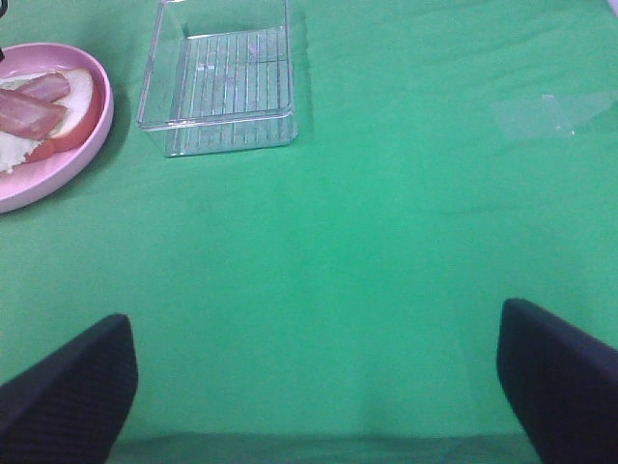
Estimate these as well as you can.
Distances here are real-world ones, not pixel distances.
Query: Between the spot at pixel (555, 435) and the spot at pixel (540, 337), how far is it?
Result: ~0.8 in.
Query: Compute the depth of the spot at pixel (555, 435) in camera coordinates.
Result: ~3.9 in.
Query: Camera distance of the spot at pixel (0, 252)?
Result: ~15.7 in.
Query: quick q: the spot at pixel (374, 107) under 40 in from the cam?
Result: Yes.
Query: how about the spot at pixel (152, 422), is it farther than 28 in from the camera
Result: No.
Query: Report the depth value at the spot at pixel (354, 379).
Result: ~12.6 in.
Query: Checking: how far is the spot at pixel (547, 150) from my camera right now?
Result: ~15.9 in.
Query: Find the distance between the spot at pixel (540, 337) and the camera.
Result: ~4.0 in.
